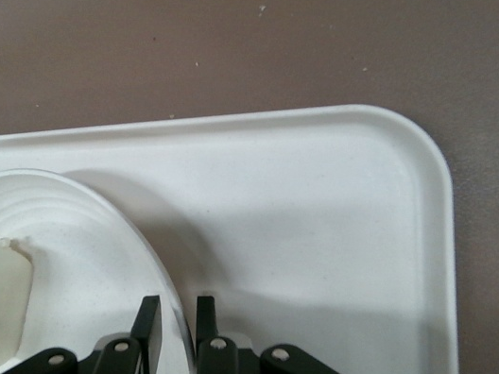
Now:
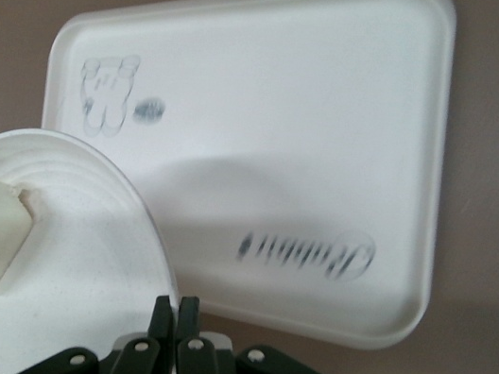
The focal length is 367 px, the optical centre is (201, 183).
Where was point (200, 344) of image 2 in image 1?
on the gripper
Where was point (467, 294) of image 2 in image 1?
out of view
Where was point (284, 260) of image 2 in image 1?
out of view
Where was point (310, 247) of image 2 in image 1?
out of view
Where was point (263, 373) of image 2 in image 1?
on the gripper
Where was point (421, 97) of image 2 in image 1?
[424, 271]
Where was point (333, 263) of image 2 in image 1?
out of view
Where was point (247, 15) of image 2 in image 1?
[160, 132]
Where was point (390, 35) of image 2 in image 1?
[366, 170]
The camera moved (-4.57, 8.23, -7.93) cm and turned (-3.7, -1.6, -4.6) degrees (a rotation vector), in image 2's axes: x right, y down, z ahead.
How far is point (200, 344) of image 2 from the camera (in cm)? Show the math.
Match in image 1: it moves with the camera, so can't triangulate
Depth ≈ 11.7 cm
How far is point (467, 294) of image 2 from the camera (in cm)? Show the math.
Match in image 1: out of view, so can't triangulate
Depth ≈ 20.8 cm
